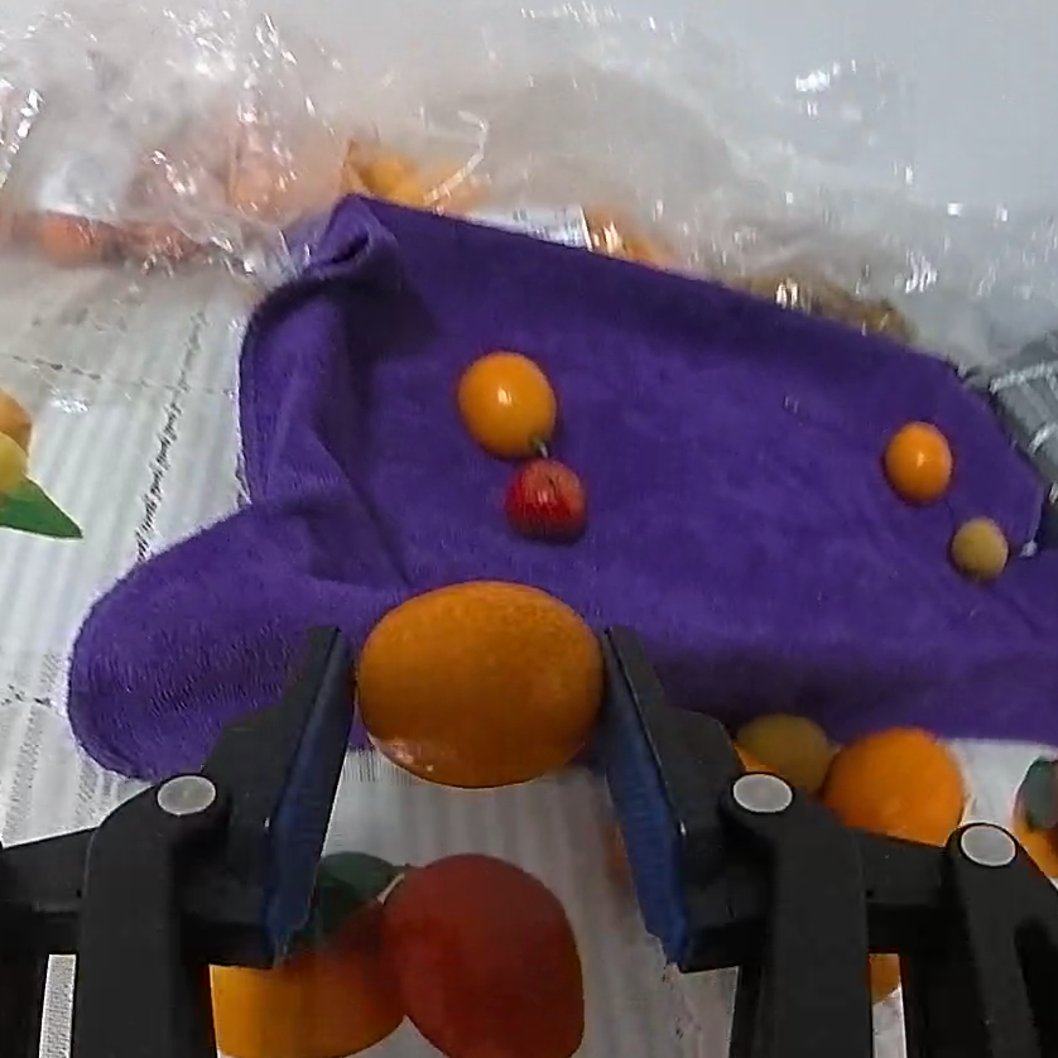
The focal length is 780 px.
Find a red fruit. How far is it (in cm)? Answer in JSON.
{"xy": [543, 499], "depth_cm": 22.2}
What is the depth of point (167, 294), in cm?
28.0
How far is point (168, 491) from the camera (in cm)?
21.0
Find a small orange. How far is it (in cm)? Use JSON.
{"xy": [914, 458], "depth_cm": 30.0}
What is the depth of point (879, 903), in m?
0.062
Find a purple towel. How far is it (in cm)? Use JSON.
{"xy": [725, 424], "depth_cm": 31.2}
